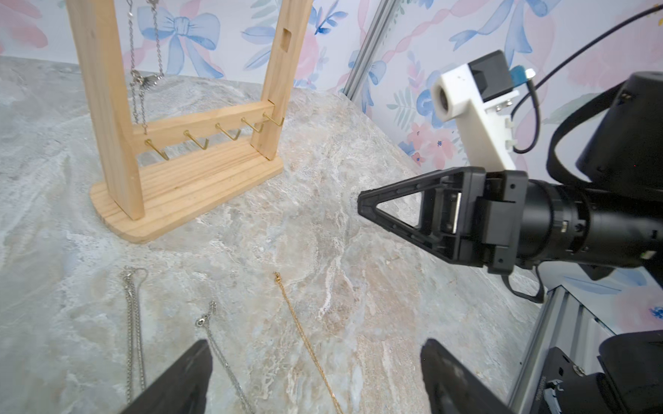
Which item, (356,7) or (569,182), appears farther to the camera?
(356,7)

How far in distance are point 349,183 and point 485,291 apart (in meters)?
0.289

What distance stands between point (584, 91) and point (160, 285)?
2.334 feet

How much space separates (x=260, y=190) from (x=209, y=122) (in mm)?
117

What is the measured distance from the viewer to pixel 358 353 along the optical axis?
27.2cm

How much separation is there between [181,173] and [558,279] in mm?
733

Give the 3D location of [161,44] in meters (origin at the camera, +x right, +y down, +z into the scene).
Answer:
(-0.324, -0.289, 0.457)

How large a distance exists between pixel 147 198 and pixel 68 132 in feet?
0.485

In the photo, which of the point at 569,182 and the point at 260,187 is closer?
the point at 569,182

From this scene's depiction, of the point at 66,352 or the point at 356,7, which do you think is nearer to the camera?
the point at 66,352

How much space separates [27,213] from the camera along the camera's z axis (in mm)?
222

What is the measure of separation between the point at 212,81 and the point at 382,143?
0.420 metres

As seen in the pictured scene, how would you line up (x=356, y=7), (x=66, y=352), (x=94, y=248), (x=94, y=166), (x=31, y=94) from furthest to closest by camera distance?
(x=356, y=7) → (x=31, y=94) → (x=94, y=166) → (x=94, y=248) → (x=66, y=352)

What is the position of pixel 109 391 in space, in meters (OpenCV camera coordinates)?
(-0.162, 0.126, 0.174)

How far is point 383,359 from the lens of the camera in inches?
11.05

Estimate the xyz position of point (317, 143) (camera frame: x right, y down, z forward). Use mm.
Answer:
(-31, -125, 528)

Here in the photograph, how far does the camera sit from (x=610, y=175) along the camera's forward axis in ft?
0.581

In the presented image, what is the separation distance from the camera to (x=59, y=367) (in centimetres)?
17.0

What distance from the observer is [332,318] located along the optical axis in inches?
11.26

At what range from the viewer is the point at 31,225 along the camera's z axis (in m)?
0.217

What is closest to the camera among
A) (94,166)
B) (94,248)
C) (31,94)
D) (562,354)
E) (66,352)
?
(66,352)

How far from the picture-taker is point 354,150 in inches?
22.41

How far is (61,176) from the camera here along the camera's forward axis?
0.258m
